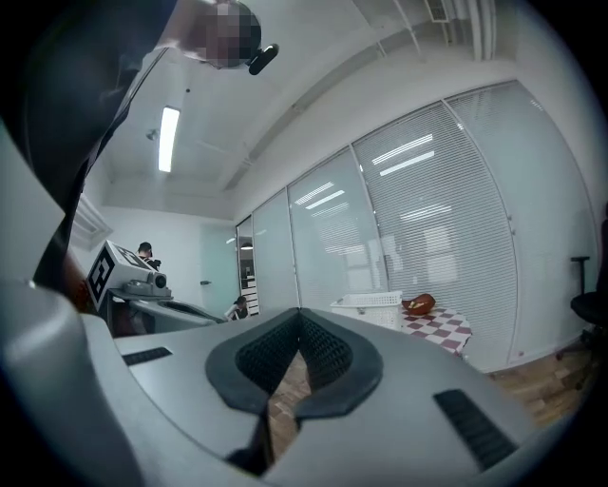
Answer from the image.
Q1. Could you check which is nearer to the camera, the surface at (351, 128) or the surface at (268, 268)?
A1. the surface at (351, 128)

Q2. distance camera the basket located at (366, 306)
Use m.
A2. 0.61 m

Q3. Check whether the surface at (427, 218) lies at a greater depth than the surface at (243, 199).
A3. no

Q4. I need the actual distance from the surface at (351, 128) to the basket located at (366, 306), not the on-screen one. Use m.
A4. 1.82 m

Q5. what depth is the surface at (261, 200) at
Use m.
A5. 2.62 m

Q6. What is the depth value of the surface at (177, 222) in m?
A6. 2.55 m

